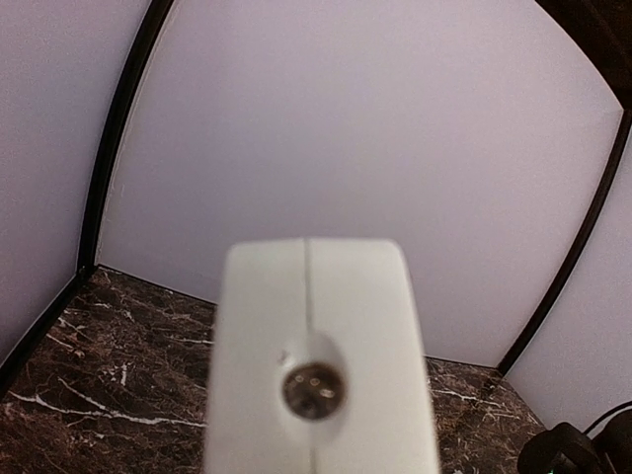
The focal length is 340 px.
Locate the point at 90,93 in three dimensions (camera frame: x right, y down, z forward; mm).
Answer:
(-319, -213, 395)

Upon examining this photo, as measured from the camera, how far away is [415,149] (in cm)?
63.8

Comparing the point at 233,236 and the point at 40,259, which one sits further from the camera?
the point at 233,236

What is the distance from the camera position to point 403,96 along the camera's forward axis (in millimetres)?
595

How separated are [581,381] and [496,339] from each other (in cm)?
30.3

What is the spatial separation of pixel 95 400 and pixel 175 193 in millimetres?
385

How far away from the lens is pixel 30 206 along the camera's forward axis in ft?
1.104

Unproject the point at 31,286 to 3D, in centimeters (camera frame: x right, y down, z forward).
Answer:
(-41.5, 7.2, 38.7)

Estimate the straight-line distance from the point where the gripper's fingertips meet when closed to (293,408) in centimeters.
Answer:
4.2

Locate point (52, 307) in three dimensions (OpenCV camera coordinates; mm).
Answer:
(-444, 120, 467)

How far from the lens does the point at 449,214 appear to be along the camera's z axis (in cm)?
70.3

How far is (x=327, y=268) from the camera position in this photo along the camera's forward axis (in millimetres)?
75

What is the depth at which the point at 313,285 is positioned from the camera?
0.072 metres

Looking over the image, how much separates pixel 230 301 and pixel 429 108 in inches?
25.93

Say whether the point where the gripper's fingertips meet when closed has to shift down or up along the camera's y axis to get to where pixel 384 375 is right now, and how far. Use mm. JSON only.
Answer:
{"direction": "up", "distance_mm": 27}

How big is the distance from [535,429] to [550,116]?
0.789 metres

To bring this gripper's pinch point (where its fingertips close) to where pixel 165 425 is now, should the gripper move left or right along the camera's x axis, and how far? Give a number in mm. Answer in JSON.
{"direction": "left", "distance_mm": 177}

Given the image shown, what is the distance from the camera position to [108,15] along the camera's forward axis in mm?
331

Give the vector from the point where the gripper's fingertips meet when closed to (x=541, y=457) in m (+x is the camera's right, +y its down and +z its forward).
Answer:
(0.230, 0.164, 0.139)

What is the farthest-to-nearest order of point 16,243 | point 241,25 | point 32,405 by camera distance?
point 241,25 → point 16,243 → point 32,405

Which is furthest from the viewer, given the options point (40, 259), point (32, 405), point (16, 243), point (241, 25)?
point (241, 25)

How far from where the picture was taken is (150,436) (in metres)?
0.321

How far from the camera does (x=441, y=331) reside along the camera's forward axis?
32.11 inches

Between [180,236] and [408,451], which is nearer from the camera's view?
[408,451]

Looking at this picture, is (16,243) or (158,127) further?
(158,127)

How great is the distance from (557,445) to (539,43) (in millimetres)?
824

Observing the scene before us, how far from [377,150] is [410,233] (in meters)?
0.194
